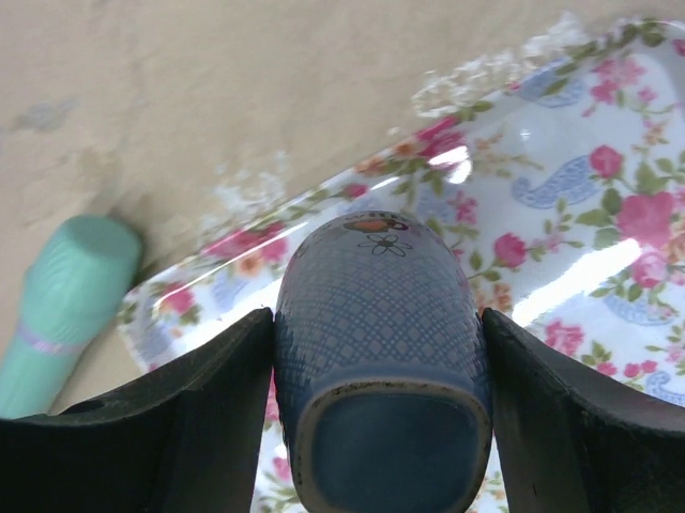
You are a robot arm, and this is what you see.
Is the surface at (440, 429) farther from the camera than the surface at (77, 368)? no
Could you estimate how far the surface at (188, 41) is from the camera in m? 0.225 m
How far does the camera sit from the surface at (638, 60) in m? 0.172 m
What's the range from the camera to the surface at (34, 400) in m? 0.276 m
